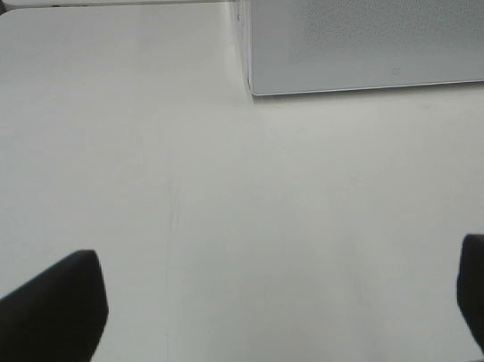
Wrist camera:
how much further does the gripper need to advance to be level with the microwave at column 320, row 31
Reply in plain English.
=> Along the gripper's pointing direction, the microwave at column 320, row 31 lies ahead of the fingertips by 375mm.
Need the left-right offset of the microwave at column 320, row 31 wrt the fingertips. Reply in plain English.
=> Lining my fingers up with the microwave at column 320, row 31 takes a sideways move of 43mm to the right.
